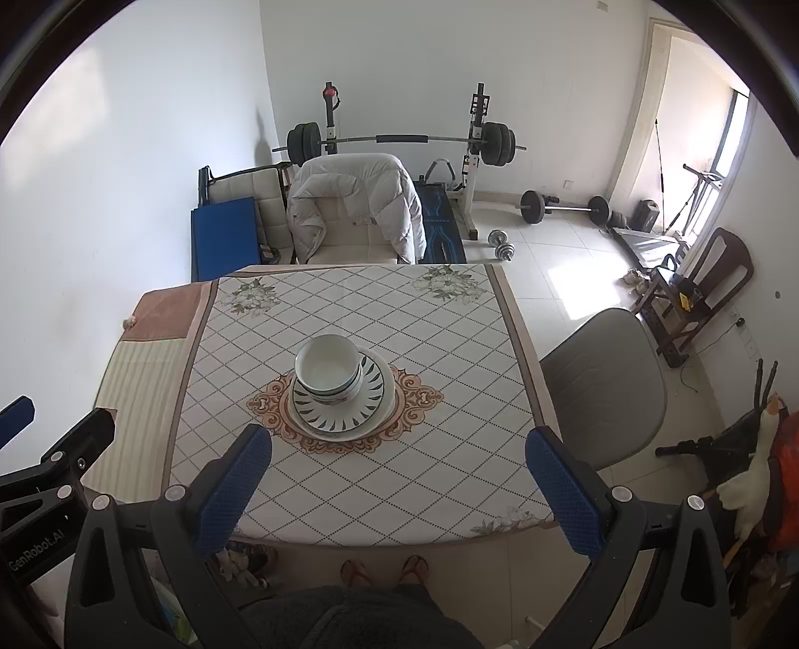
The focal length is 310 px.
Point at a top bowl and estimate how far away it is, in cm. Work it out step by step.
Position in the image: (325, 363)
Opposite edges: (294, 365), (359, 365)
Size in pixels = 359 - 294 = 65 px
True size ~ 11.6 cm
Depth = focal length * true size / size in pixels = 310 * 11.6 / 65 = 55.3 cm
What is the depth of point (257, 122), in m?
1.537
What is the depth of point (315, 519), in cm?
46.7
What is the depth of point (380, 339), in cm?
69.9
